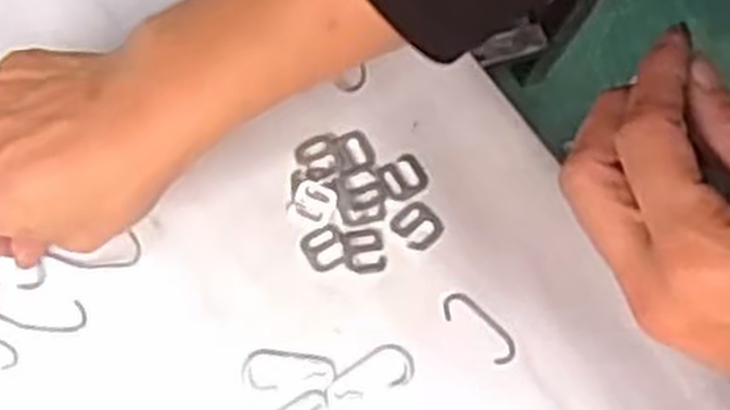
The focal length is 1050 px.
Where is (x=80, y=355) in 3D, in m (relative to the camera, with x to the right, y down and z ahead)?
(-0.116, 0.062, 0.420)

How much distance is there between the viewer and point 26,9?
1.466 feet

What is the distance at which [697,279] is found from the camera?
290 millimetres

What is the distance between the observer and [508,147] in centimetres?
45.8

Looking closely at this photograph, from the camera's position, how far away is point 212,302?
1.429ft

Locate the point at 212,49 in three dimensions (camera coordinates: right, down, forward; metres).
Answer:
(-0.048, -0.049, 0.325)

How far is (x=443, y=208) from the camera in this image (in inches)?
17.80

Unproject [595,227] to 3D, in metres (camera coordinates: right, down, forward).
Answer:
(0.065, 0.006, 0.316)

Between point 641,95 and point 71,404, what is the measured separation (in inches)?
9.75

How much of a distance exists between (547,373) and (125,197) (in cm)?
19.4

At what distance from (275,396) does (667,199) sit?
7.61 inches

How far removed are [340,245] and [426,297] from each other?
42 millimetres

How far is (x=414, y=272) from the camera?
0.445m

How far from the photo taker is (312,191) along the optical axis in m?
0.446

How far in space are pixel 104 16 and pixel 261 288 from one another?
139 millimetres

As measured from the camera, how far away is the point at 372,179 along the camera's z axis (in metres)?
0.452

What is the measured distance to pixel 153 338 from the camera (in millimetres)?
427
